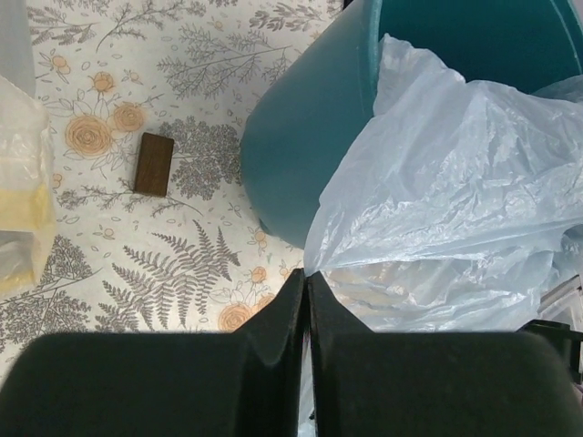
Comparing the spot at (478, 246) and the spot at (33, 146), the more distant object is the spot at (33, 146).
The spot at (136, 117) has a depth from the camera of 15.8 inches.
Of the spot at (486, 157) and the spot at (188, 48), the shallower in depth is the spot at (486, 157).
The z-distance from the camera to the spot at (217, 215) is 17.0 inches.
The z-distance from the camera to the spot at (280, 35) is 19.1 inches.
